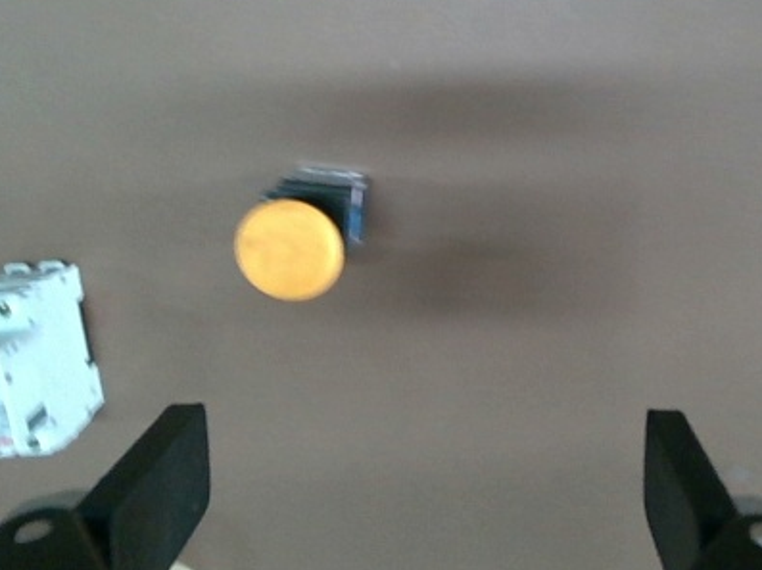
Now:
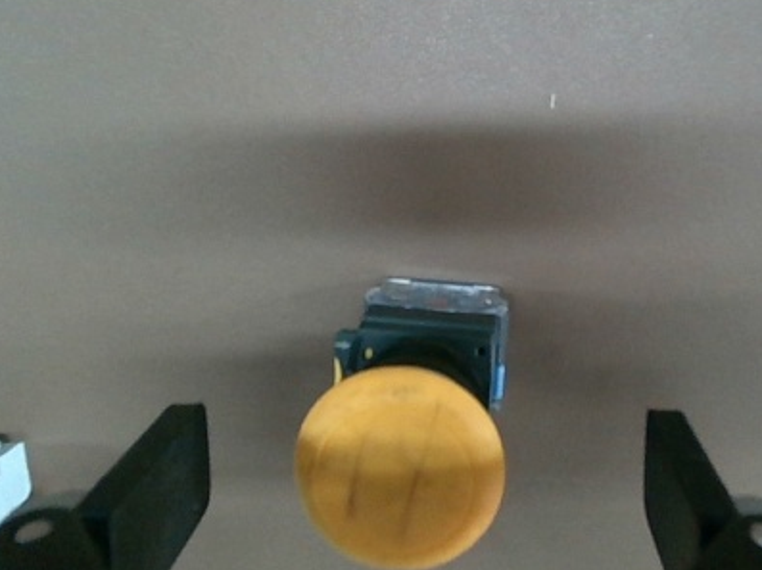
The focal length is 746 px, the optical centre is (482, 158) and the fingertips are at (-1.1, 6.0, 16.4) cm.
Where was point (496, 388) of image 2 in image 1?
[355, 227]
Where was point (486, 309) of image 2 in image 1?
[349, 183]
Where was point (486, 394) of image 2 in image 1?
[342, 224]
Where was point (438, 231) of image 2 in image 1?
[328, 139]
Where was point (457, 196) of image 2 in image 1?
[338, 119]
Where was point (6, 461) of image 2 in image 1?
[69, 275]
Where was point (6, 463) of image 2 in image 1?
[69, 276]
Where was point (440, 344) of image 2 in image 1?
[318, 198]
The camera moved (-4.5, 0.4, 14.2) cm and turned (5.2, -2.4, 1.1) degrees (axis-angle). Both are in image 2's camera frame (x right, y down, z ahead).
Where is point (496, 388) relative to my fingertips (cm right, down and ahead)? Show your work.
Match in image 1: (355, 227)
Lens distortion: small
With the camera's turn undone = (355, 227) rotated by (-5.2, 2.4, -1.1) degrees = (388, 298)
Shift in x = 388 − 496 = -108 px
Pixels from centre = 388 − 482 = -94 px
Depth = (focal length × move right − pixels from centre × move ahead) / shift = (746 × (-4.5) − (-94) × 14.2) / (-108) = (-3357 − (-1334.8)) / (-108) = -2022.2 / (-108) = 18.7 cm
Right of the camera = (x − centre x) × depth / focal length = (496 − 482) × 18.7 / 746 = 0.4 cm
Down from the camera = (y − centre y) × depth / focal length = (388 − 158) × 18.7 / 746 = 5.8 cm
Offset = (right, down, depth) − fingertips = (0.4, 5.8, 18.7) − (-1.1, 6.0, 16.4) = (1.5, -0.2, 2.3) cm
Between the fingers? no
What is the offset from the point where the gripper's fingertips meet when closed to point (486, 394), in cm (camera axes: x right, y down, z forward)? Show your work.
Match in image 1: (342, 224)
Lens distortion: small
With the camera's turn undone = (342, 224) rotated by (-5.2, 2.4, -1.1) degrees = (375, 295)
Shift in x = 375 − 486 = -111 px
Pixels from centre = 375 − 482 = -107 px
Depth = (focal length × move right − pixels from centre × move ahead) / shift = (746 × (-4.5) − (-107) × 14.2) / (-111) = (-3357 − (-1519.4)) / (-111) = -1837.6 / (-111) = 16.6 cm
Right of the camera = (x − centre x) × depth / focal length = (486 − 482) × 16.6 / 746 = 0.1 cm
Down from the camera = (y − centre y) × depth / focal length = (394 − 158) × 16.6 / 746 = 5.3 cm
Offset = (right, down, depth) − fingertips = (0.1, 5.3, 16.6) − (-1.1, 6.0, 16.4) = (1.2, -0.7, 0.2) cm
Between the fingers? yes
